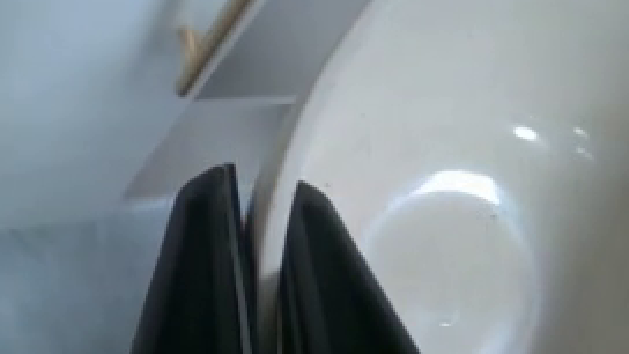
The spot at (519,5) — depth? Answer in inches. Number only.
6.0
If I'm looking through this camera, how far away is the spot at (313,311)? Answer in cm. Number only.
9.1
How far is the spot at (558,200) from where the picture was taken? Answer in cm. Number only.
18.6
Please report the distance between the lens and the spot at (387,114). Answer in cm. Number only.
15.6
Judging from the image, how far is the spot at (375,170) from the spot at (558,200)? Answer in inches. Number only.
2.0
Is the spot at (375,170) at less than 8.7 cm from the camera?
no
